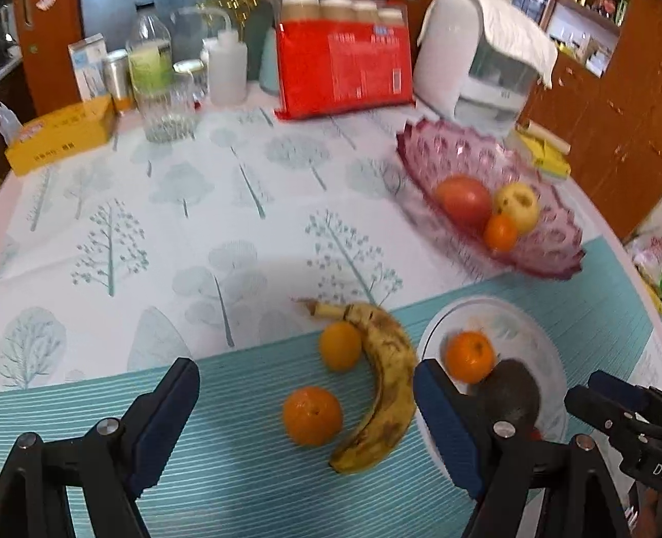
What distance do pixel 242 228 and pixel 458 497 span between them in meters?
0.314

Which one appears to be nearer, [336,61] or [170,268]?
[170,268]

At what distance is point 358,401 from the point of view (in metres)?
0.226

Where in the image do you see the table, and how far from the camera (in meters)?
(202, 219), 0.299 meters

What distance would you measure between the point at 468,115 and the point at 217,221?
55.5cm

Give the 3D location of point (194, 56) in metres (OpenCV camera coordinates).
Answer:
(-0.224, -0.371, 0.418)

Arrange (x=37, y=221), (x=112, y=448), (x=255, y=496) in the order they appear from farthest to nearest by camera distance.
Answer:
(x=37, y=221) > (x=255, y=496) > (x=112, y=448)

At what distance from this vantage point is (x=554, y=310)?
1.070ft

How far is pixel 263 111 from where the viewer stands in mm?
454

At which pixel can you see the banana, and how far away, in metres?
(381, 384), 0.216 metres

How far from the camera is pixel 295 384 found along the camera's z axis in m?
0.224

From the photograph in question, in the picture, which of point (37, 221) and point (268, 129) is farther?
point (268, 129)

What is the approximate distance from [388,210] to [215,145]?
0.790ft

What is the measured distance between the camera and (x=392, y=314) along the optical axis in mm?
278

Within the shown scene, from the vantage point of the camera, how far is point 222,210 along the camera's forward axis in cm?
31.2

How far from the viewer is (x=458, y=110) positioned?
21.52 inches

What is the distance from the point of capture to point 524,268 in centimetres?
25.1

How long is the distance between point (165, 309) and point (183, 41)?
454 mm

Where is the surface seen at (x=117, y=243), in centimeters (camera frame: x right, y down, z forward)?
(-21.1, -2.8, 26.3)
